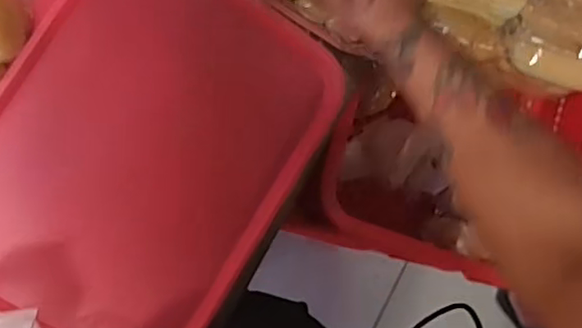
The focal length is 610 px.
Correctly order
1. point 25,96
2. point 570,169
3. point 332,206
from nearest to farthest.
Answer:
point 570,169 < point 25,96 < point 332,206

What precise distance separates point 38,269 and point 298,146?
11.95 inches

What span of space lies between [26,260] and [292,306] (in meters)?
0.283

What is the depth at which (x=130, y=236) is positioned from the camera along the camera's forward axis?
63.2 centimetres

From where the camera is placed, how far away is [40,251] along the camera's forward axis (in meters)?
0.592

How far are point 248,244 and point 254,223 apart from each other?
2.4 centimetres

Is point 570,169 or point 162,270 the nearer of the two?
point 570,169

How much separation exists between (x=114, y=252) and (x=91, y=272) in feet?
0.101

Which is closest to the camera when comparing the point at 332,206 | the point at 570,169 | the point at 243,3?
the point at 570,169

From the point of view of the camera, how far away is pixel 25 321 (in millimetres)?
430

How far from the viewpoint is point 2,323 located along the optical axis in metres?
0.429

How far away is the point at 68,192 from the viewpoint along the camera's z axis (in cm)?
60.9

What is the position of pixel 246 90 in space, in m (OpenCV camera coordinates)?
(-0.050, -0.080, 0.669)

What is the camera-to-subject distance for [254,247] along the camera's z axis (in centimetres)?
66.3

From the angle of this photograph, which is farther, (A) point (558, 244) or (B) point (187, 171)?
(B) point (187, 171)

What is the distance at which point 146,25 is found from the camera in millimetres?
627

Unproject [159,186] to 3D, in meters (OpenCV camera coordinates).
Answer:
(-0.142, 0.024, 0.648)

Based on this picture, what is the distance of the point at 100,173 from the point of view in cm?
62.5

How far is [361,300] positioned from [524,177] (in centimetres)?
103.4

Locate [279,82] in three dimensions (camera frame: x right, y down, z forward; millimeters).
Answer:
(-14, -89, 676)

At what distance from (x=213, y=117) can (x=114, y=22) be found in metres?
0.144

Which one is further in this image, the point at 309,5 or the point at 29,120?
the point at 309,5

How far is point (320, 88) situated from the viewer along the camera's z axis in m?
0.683
